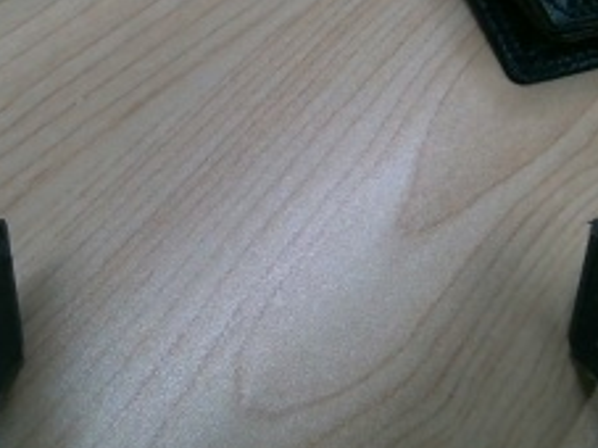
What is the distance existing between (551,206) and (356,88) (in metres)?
0.04

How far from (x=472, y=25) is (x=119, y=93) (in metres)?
0.08

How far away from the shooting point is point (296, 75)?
0.12 metres

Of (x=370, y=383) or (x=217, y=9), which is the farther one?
(x=217, y=9)

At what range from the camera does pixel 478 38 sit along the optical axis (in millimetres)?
129

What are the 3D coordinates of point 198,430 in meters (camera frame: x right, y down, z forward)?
(-0.016, 0.032, 0.089)

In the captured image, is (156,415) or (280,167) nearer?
(156,415)

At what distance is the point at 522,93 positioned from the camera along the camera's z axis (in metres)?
0.12

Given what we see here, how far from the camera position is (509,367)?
9.9 centimetres

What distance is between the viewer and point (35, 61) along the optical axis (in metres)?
0.12

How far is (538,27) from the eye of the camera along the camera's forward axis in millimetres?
119

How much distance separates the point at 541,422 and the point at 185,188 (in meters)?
0.07

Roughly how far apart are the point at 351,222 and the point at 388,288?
14 millimetres

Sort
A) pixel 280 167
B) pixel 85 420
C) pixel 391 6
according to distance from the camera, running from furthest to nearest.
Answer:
pixel 391 6 > pixel 280 167 > pixel 85 420

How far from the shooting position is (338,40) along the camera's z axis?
0.13 m

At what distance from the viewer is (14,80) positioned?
113mm

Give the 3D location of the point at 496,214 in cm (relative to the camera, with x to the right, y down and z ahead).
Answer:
(3.6, -0.2, 11.1)

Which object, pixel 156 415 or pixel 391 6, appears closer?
pixel 156 415

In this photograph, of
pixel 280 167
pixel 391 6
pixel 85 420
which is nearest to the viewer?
pixel 85 420

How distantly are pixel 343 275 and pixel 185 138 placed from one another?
0.134 ft

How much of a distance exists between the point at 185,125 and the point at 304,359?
5.1cm

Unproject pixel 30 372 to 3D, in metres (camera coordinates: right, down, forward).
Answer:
(-0.044, 0.024, 0.089)

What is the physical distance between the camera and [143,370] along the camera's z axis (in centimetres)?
9.2
